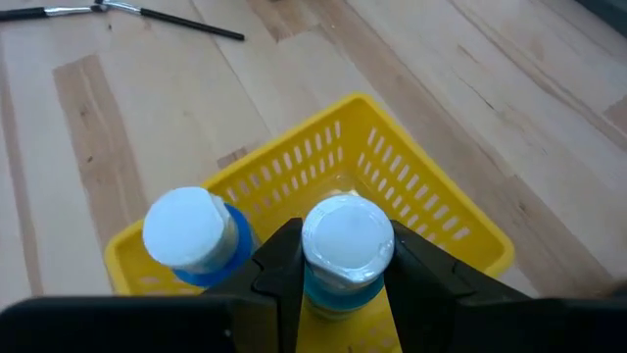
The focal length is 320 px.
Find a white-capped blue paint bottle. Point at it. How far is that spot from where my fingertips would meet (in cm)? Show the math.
Where the fingertips would meet: pixel (344, 232), depth ≈ 10.9 cm
White-capped blue paint bottle: pixel (346, 245), depth ≈ 8.6 cm
Forward = object depth − fingertip depth = 8.6 − 10.9 = -2.3 cm
Right of the fingertips ≈ -0.2 cm
Down from the fingertips ≈ 0.0 cm
Total distance = √(forward² + right² + down²) = √((-2.3)² + (-0.2)² + 0.0²) = 2.3 cm
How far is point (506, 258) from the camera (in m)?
0.137
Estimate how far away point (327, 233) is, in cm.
8.7
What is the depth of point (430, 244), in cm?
8.3
